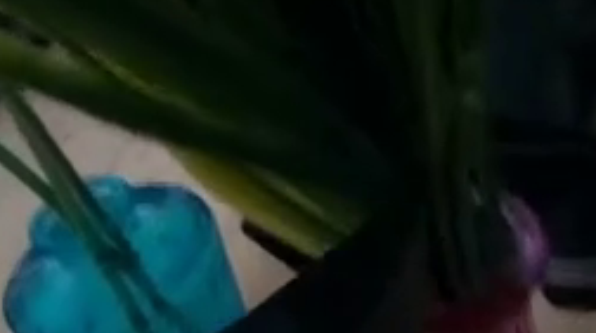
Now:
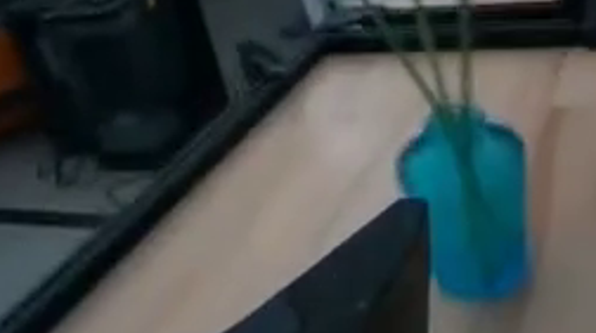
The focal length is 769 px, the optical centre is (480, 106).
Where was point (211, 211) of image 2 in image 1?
out of view
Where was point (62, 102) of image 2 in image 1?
out of view
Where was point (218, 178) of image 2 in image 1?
out of view
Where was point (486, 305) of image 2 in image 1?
out of view
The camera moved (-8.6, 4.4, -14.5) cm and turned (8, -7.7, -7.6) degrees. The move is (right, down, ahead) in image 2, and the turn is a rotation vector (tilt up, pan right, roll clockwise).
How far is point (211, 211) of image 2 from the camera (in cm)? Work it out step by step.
In image 1: out of view, so can't triangulate
Estimated depth: about 54.2 cm
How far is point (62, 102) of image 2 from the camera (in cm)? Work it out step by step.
In image 1: out of view, so can't triangulate
Estimated depth: about 238.0 cm
